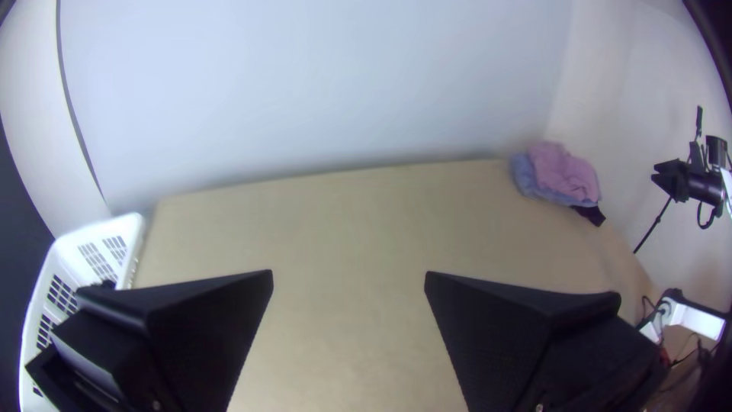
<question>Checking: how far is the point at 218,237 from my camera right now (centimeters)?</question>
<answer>It's about 43.8 cm away.</answer>
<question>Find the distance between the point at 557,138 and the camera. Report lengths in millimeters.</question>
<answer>It's 923 mm away.</answer>
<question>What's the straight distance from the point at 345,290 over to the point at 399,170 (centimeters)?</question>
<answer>Around 35.3 cm.</answer>
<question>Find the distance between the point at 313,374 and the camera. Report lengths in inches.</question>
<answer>Maybe 10.9 in.</answer>
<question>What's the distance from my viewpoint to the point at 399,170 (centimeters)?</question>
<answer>That's 62.4 cm.</answer>
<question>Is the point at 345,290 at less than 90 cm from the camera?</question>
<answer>Yes</answer>
